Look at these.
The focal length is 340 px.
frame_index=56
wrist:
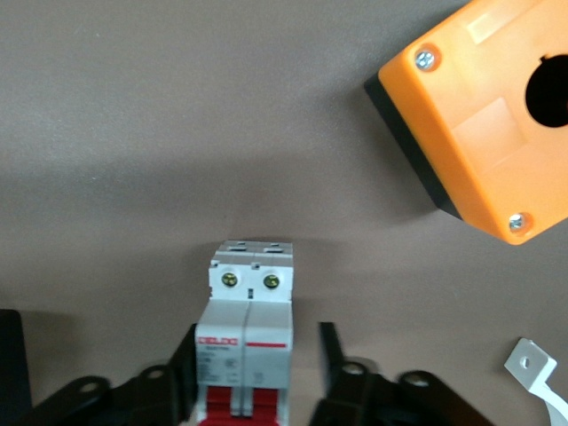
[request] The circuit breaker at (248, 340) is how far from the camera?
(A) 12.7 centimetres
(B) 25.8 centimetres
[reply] (A)
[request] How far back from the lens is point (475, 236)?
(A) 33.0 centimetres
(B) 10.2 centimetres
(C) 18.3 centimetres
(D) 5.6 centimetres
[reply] (C)
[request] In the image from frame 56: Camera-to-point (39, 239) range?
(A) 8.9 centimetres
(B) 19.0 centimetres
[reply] (B)
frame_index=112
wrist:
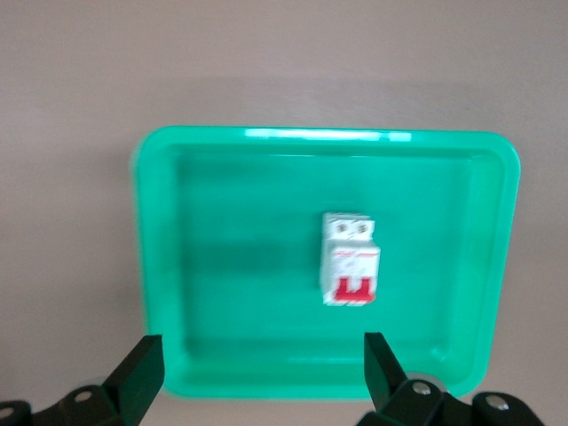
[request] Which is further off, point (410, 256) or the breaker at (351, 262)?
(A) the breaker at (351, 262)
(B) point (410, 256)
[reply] (B)
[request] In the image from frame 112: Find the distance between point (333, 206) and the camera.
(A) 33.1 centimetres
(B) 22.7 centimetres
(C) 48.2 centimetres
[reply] (A)
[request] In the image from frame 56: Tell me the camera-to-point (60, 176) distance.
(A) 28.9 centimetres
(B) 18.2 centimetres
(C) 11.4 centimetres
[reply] (B)
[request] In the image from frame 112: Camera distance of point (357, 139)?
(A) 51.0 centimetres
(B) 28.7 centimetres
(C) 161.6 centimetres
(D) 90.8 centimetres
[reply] (B)
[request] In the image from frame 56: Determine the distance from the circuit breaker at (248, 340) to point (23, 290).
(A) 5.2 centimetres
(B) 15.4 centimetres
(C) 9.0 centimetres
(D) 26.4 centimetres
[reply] (B)
